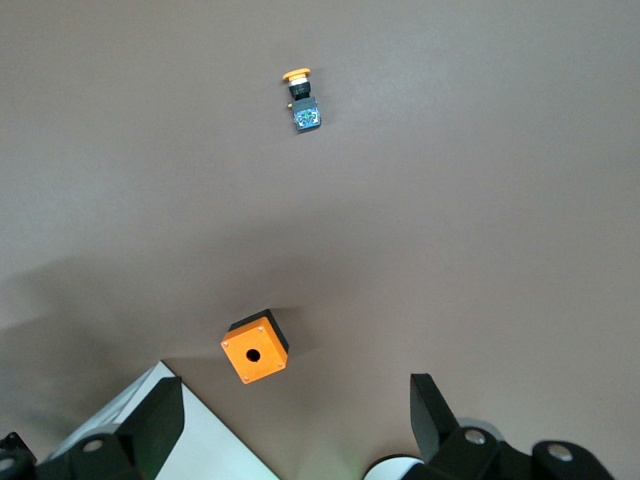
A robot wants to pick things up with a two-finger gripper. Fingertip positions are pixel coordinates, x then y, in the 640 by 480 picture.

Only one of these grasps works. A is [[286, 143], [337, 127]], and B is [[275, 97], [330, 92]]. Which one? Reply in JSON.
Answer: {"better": "B", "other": "slips"}

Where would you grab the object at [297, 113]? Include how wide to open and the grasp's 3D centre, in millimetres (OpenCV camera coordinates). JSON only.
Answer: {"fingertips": [[285, 105], [322, 96]], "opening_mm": 53, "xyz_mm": [-26, -196, 538]}

